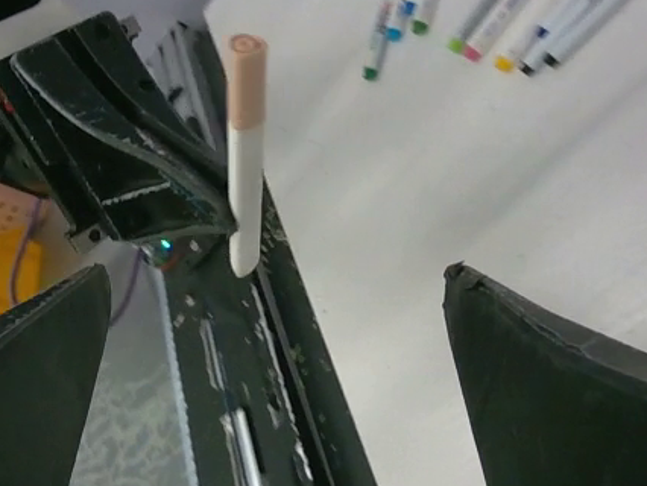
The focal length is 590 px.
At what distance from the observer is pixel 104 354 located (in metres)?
0.654

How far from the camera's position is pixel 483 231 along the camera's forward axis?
37.0 centimetres

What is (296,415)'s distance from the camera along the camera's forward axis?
0.435 m

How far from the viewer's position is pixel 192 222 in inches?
9.74

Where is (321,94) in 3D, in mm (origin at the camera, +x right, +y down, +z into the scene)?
(-2, -132, 525)

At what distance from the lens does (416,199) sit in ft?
1.361

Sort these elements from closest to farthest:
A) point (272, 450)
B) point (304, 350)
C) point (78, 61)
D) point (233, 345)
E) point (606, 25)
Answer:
point (78, 61) < point (606, 25) < point (272, 450) < point (304, 350) < point (233, 345)

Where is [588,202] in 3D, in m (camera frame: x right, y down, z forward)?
(0.143, -0.022, 0.330)

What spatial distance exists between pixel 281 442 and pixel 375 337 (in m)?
0.107

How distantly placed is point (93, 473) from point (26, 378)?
0.566 meters

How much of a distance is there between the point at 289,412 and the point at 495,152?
0.759 feet

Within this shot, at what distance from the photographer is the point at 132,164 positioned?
0.840 feet

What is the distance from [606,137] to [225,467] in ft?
1.152

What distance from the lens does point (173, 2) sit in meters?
0.779

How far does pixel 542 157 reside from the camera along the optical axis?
35.6cm

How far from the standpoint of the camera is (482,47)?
40.7 cm

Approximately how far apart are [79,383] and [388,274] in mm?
303

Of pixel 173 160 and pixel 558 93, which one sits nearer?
pixel 173 160

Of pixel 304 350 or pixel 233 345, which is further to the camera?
pixel 233 345

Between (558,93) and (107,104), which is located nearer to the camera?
(107,104)

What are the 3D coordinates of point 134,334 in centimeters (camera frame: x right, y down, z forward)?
(-20.0, 9.7, 62.1)

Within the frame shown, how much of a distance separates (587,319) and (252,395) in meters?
0.257

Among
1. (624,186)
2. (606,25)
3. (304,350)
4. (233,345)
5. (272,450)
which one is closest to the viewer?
(624,186)
